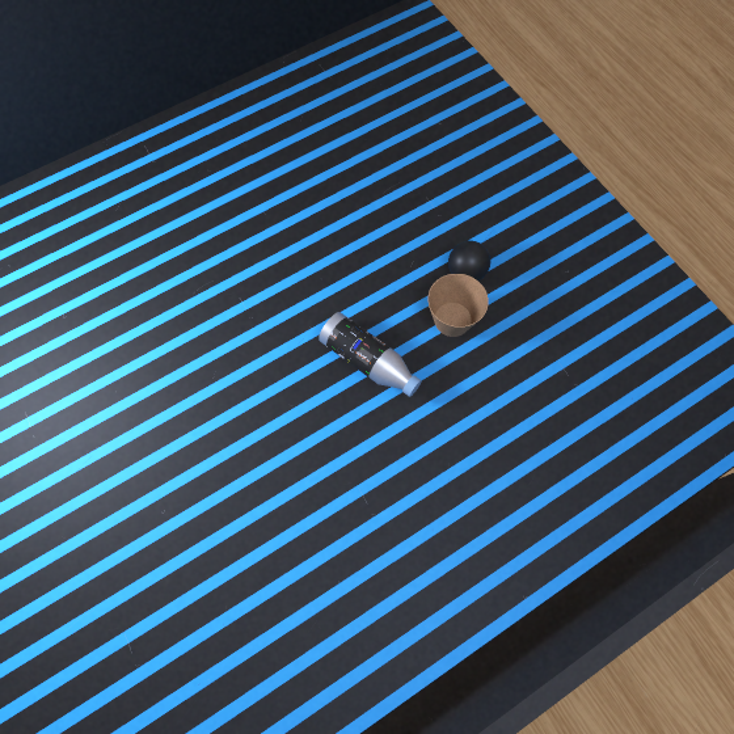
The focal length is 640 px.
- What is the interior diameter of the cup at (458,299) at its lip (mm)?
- 87 mm.
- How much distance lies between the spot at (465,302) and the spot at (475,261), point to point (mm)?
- 65 mm.
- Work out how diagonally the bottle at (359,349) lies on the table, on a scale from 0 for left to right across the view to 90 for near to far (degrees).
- 38 degrees.
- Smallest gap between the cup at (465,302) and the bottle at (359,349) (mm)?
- 74 mm.
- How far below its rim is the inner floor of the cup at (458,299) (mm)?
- 64 mm.
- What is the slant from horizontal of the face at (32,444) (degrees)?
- 0 degrees.
